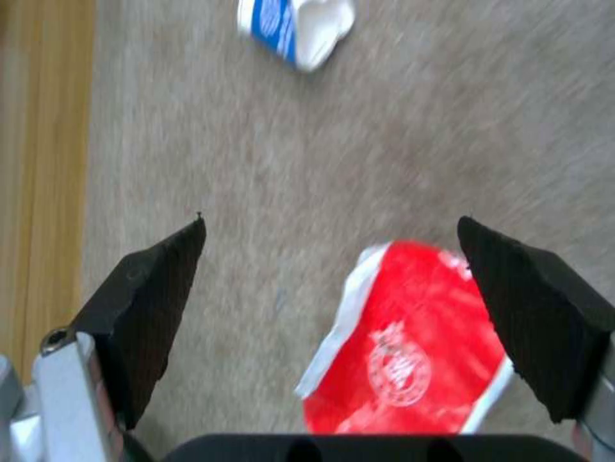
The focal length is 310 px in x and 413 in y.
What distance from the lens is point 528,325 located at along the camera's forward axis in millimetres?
88

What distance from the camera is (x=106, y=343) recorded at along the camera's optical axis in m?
0.070

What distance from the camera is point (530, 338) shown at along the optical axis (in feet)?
0.286

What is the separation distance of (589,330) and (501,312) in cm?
3.0

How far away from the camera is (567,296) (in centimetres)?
7.6

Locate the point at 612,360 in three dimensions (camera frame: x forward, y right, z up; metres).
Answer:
(0.067, 0.067, -0.022)

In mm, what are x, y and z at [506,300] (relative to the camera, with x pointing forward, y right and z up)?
(97, 62, -18)

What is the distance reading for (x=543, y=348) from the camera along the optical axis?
0.270ft

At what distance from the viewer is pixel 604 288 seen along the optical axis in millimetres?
164

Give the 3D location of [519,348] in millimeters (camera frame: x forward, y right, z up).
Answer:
(91, 63, -27)

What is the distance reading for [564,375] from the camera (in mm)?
76

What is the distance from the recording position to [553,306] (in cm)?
7.9

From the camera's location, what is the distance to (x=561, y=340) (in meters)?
0.077
